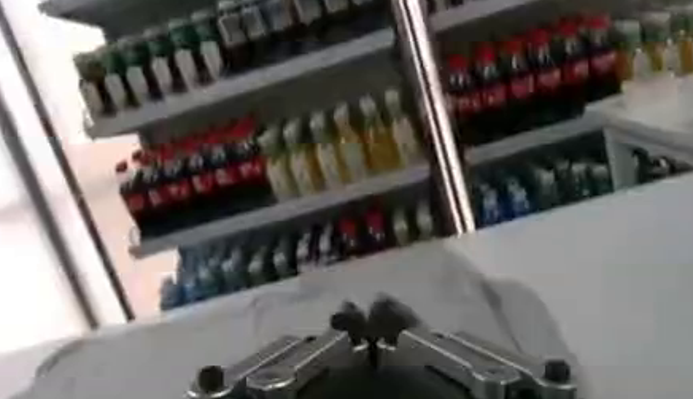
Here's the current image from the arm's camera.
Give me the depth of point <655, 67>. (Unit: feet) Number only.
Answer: 4.4
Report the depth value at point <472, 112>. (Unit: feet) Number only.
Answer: 4.6
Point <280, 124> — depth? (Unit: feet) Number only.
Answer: 5.1
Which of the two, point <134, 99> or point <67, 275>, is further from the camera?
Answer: point <67, 275>
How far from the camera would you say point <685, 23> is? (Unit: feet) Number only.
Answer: 4.3
